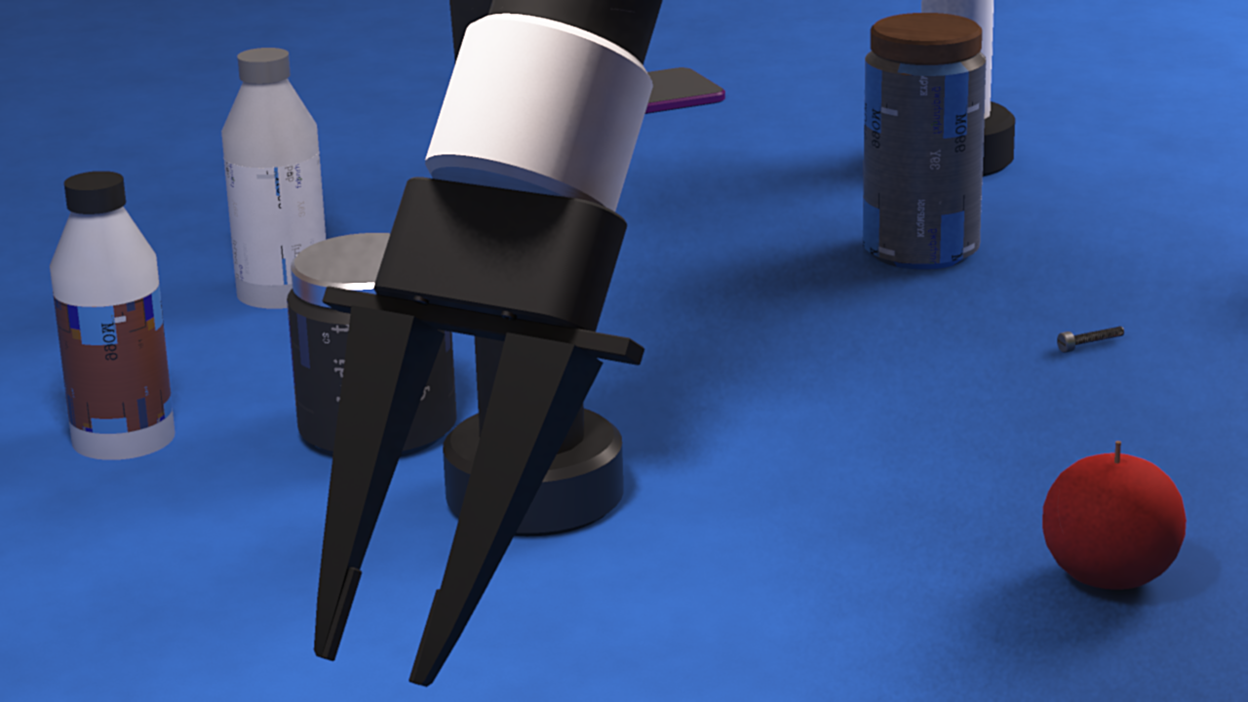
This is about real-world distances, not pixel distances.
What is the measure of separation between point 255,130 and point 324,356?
0.233 metres

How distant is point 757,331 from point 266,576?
0.378m

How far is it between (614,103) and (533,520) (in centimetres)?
45.1

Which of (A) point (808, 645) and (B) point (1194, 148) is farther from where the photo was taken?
(B) point (1194, 148)

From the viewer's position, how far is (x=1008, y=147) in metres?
1.664

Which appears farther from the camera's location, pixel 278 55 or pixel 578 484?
pixel 278 55

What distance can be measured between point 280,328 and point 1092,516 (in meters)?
0.545

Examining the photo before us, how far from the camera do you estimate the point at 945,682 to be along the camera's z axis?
3.467 feet

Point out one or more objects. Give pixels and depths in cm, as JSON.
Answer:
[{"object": "jar", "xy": [923, 139], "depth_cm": 146.6}]

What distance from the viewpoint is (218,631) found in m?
1.113

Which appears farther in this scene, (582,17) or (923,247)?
(923,247)

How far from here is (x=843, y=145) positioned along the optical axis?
68.08 inches

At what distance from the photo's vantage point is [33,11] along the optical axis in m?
2.121

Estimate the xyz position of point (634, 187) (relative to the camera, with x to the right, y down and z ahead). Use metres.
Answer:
(0.007, -0.110, 1.658)

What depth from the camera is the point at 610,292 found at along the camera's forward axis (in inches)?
58.43

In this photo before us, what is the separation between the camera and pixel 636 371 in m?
1.372

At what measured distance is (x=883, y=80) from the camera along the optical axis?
4.805 feet

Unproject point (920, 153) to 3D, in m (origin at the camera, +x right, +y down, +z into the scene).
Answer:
(0.178, -0.118, 1.470)
